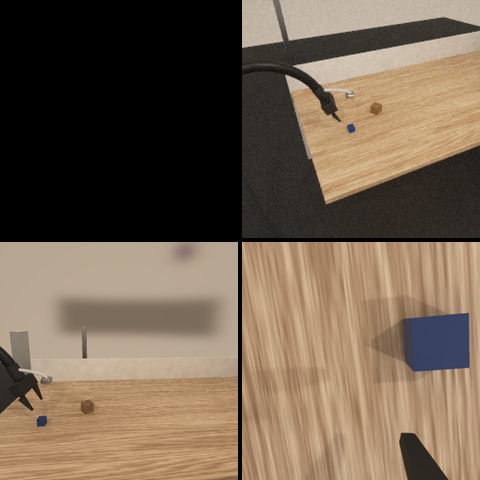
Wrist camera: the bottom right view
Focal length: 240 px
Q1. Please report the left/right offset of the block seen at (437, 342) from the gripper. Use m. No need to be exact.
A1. right by 0.07

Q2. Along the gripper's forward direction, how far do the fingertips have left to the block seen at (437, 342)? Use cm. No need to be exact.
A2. 4

